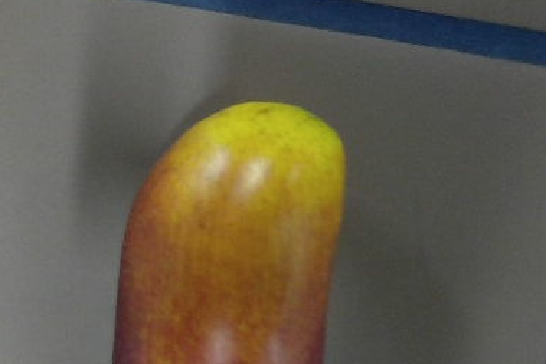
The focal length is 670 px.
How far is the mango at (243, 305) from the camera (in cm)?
18.0
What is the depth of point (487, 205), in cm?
21.6
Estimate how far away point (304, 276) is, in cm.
17.5
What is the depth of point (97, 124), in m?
0.21
